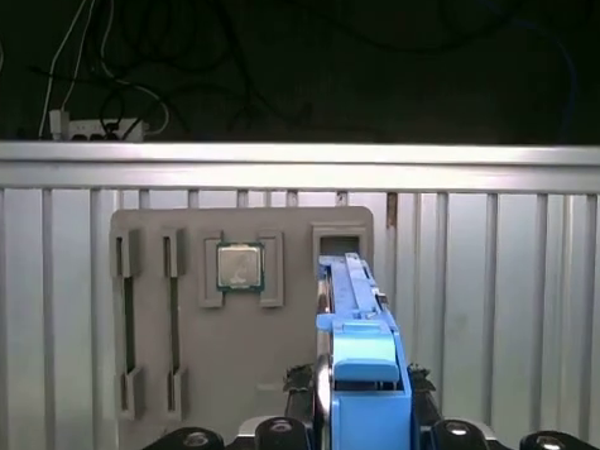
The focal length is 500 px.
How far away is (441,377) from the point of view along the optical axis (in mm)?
404

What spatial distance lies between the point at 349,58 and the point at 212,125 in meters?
0.370

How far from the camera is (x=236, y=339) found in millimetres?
401

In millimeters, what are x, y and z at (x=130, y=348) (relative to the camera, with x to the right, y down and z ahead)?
(-132, 96, 399)

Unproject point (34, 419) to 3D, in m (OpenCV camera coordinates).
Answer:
(-0.219, 0.160, 0.424)

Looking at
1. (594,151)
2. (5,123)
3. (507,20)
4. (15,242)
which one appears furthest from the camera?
(5,123)

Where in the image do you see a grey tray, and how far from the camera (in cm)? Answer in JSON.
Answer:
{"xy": [239, 360], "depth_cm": 40.3}

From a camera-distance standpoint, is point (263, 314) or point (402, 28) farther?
point (402, 28)

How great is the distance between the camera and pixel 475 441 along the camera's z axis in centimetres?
10.7

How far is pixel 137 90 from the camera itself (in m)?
1.228

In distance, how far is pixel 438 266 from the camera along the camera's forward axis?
0.398 m

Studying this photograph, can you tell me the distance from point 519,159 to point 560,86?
95.3 centimetres

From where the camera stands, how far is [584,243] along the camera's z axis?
390 mm

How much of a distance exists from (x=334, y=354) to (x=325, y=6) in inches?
46.36

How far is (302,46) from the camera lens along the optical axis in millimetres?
1188

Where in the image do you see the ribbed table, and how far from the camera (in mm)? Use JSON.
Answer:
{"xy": [542, 307], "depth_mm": 396}

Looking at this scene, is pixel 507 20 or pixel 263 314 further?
pixel 507 20

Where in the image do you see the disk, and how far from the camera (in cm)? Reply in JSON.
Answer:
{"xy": [353, 292], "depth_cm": 19.6}

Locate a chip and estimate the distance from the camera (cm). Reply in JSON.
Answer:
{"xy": [239, 266], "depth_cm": 38.3}

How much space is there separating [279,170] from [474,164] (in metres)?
0.154

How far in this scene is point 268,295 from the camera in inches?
15.24
